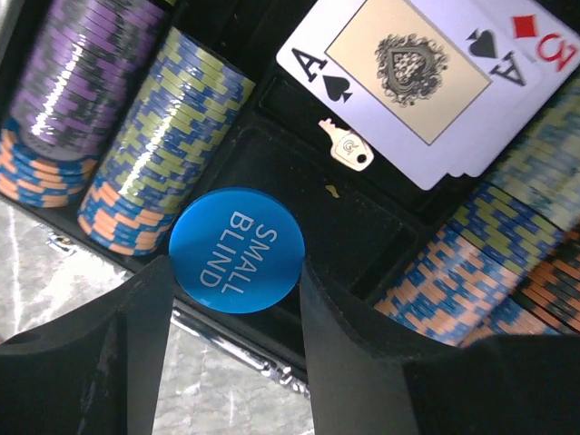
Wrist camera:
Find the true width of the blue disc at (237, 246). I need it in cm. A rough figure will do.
5 cm
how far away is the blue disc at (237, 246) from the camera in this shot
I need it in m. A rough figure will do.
0.14 m
